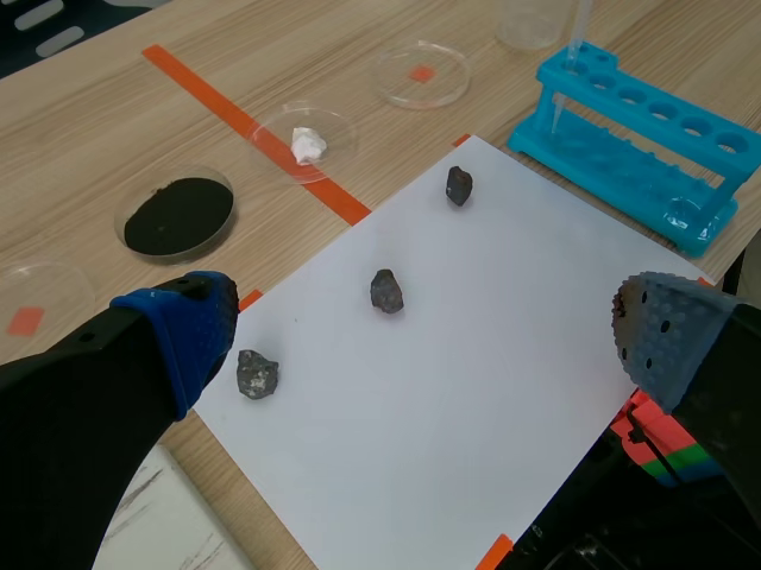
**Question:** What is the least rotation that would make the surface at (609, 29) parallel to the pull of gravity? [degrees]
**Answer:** 90°

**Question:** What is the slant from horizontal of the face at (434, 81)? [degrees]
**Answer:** 0°

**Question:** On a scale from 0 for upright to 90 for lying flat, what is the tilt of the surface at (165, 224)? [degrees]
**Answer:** 88°

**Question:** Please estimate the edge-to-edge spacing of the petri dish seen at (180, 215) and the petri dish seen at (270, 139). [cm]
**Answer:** 2.9 centimetres

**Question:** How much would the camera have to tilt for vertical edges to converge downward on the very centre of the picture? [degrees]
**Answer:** 32°

